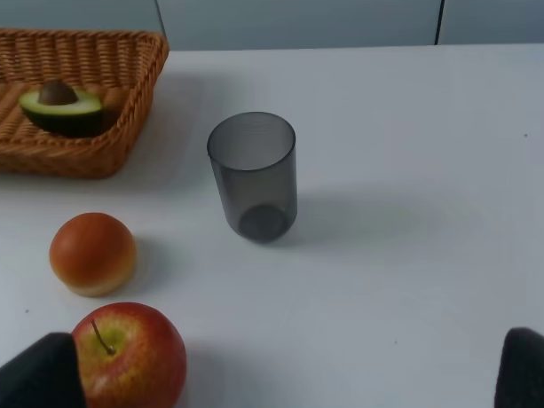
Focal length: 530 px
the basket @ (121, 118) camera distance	49 cm.
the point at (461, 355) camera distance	39 cm.
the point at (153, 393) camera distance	33 cm.
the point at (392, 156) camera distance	53 cm.
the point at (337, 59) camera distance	64 cm.
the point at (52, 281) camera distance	46 cm.
